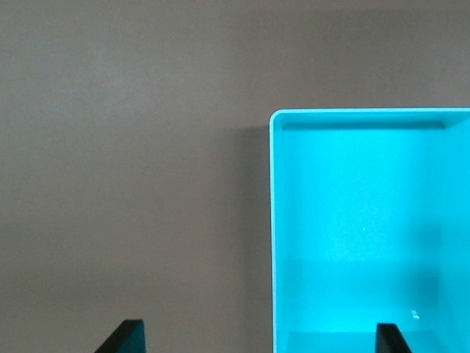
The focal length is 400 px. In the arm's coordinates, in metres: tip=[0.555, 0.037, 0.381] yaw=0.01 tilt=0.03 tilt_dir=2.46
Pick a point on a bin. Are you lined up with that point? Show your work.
Bin: at (379, 134)
Where the gripper would land: (286, 203)
Gap right in the picture ≈ 0.128 m
Gap up in the picture ≈ 0.094 m
Picture right, in the arm's axes = (cos(yaw), sin(yaw)) = (cos(0.01), sin(0.01)) = (1.000, 0.010)
Picture up, in the arm's axes = (-sin(yaw), cos(yaw)) = (-0.010, 1.000)
Move = gap right · picture right + gap up · picture up = 0.128 · (1.000, 0.010) + 0.094 · (-0.010, 1.000) = (0.127, 0.095) m
Target = tip + move = (0.555, 0.037) + (0.127, 0.095) = (0.682, 0.132) m
Length of the move = √(0.127² + 0.095²) = 0.159 m
Lined up (within 0.02 m)? 0.159 ≥ 0.02, so no
